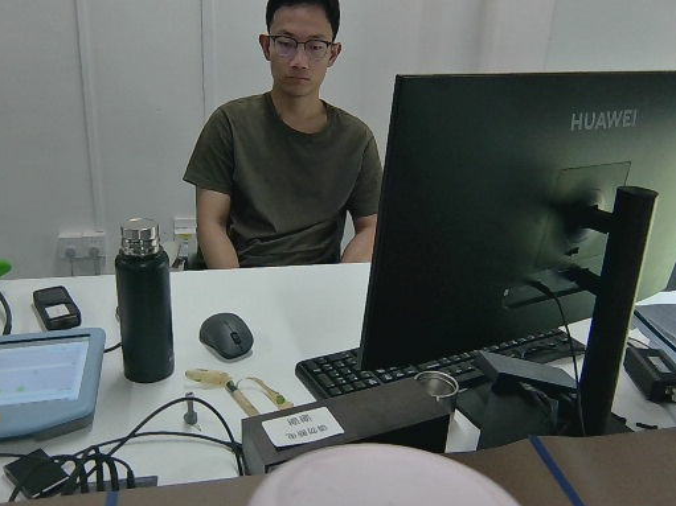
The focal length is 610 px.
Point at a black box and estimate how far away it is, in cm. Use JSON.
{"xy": [396, 414], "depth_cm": 70.2}
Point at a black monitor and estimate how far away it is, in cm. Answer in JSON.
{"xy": [504, 163], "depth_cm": 61.7}
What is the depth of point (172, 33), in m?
2.184
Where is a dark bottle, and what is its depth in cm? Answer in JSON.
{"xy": [143, 266], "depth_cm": 79.7}
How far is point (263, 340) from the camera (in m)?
0.972
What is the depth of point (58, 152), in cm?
224.1
